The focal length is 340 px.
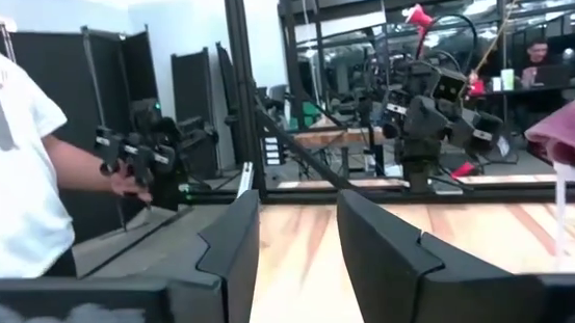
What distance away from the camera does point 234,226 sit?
3.07 inches

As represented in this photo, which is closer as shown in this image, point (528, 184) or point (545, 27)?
point (528, 184)

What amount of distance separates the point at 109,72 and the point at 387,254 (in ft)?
10.202

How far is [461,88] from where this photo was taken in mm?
551

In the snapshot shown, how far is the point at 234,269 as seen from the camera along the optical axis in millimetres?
63

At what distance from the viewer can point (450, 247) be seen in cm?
7.2

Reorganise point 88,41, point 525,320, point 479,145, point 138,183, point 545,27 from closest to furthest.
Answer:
point 525,320 → point 479,145 → point 138,183 → point 88,41 → point 545,27

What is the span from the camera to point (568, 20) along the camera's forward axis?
3725 mm

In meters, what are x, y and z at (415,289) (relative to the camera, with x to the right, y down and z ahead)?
(0.024, 0.024, 0.065)

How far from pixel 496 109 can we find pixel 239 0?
4.049 m

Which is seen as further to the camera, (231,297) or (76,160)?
(76,160)

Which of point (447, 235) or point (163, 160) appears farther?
point (163, 160)

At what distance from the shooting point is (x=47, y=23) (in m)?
2.771

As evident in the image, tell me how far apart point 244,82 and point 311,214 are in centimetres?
32.7

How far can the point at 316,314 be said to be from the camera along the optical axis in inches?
16.33

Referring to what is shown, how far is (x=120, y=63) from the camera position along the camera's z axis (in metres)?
2.772

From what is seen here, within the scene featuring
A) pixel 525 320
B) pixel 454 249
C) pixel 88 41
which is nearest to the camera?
pixel 525 320

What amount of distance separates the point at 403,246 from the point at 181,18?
3.690m

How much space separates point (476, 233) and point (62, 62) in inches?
111.43

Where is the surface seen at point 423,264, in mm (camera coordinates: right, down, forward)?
(25, 19, 65)

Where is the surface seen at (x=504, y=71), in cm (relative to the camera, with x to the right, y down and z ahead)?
(243.5, -101.9, 383.6)

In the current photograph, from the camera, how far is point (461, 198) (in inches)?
27.50

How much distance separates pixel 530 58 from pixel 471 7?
2.871 ft
